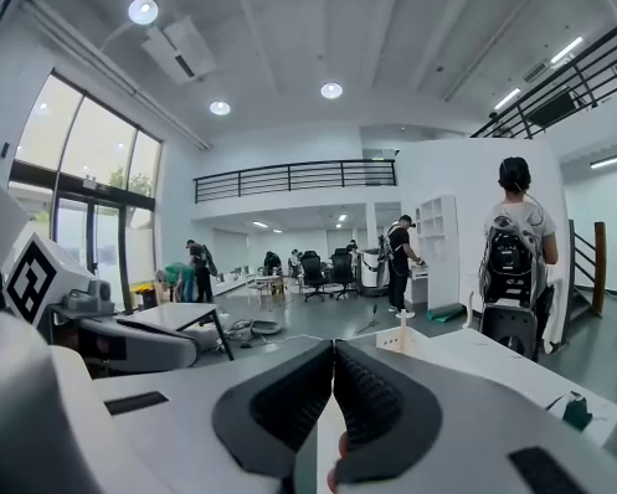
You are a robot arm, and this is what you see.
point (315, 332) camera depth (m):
2.57
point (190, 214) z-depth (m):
5.01
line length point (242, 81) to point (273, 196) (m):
3.21
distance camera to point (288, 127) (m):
4.94
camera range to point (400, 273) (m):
2.67
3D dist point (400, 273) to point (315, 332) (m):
1.56
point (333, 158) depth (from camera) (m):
4.81
